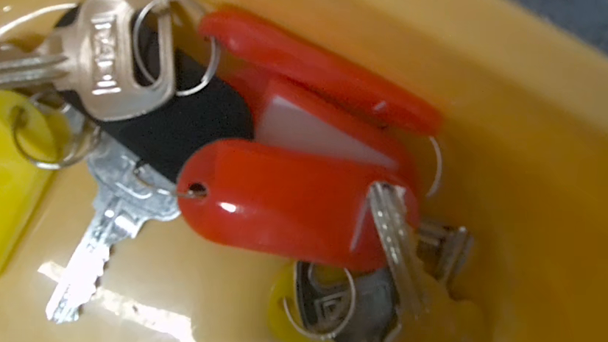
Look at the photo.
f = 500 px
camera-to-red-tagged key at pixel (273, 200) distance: 4 inches
